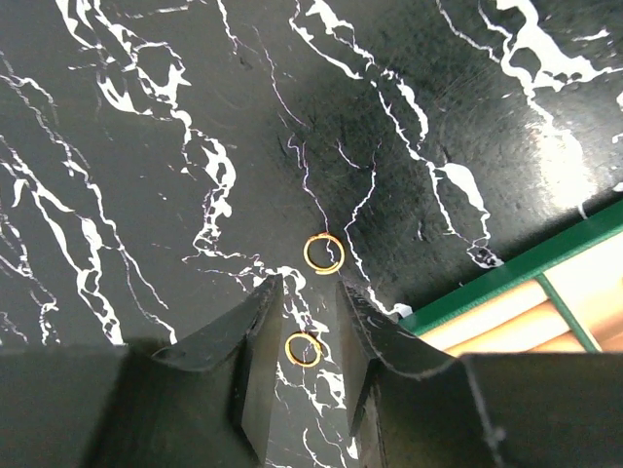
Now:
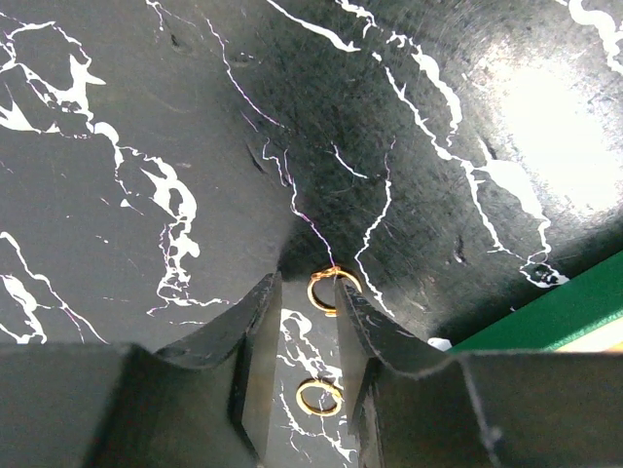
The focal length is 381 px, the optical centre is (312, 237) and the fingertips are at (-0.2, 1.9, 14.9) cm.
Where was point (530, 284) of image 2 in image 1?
[474, 264]
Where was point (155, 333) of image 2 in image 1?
[184, 278]
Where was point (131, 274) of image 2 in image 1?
[177, 226]
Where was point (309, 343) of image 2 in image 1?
[301, 298]
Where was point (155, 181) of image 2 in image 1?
[209, 156]
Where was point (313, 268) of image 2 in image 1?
[312, 233]
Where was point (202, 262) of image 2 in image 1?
[232, 222]
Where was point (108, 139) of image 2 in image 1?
[183, 123]
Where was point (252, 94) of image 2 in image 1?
[287, 101]
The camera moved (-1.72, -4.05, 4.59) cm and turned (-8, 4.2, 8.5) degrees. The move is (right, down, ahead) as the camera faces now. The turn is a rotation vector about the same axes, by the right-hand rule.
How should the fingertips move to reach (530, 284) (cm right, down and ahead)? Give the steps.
In image 1: (474, 264)
Lens distortion: small
Corrected for the turn = (474, 264) rotated by (8, -4.2, -8.5) degrees = (441, 189)
Parallax in y = 189 - 284 = -95 px
Pixels from centre = 189 - 237 = -48 px
Depth = (focal length · move down - pixels from centre · move ahead) / parallax = (381 · (-4.05) - (-48) · 4.59) / (-95) = (-1543.05 - (-220.32)) / (-95) = -1322.73 / (-95) = 13.9 cm
Right of the camera = (x - centre x) · depth / focal length = (530 - 312) · 13.9 / 381 = 8.0 cm
Down from the camera = (y - centre y) · depth / focal length = (284 - 237) · 13.9 / 381 = 1.7 cm
From the fingertips = (right, down, depth) - fingertips = (8.0, 1.7, 13.9) - (-0.2, 1.9, 14.9) = (8.2, -0.2, -1.0) cm
Between the fingers? no
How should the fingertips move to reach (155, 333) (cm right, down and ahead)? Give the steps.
In image 1: (184, 278)
Lens distortion: small
Corrected for the turn = (184, 278) rotated by (8, -4.2, -8.5) degrees = (157, 246)
Parallax in y = 246 - 333 = -87 px
Pixels from centre = 246 - 237 = 9 px
Depth = (focal length · move down - pixels from centre · move ahead) / parallax = (381 · (-4.05) - 9 · 4.59) / (-87) = (-1543.05 - 41.31) / (-87) = -1584.36 / (-87) = 18.2 cm
Right of the camera = (x - centre x) · depth / focal length = (155 - 312) · 18.2 / 381 = -7.5 cm
Down from the camera = (y - centre y) · depth / focal length = (333 - 237) · 18.2 / 381 = 4.6 cm
From the fingertips = (right, down, depth) - fingertips = (-7.5, 4.6, 18.2) - (-0.2, 1.9, 14.9) = (-7.3, 2.7, 3.3) cm
Between the fingers? no
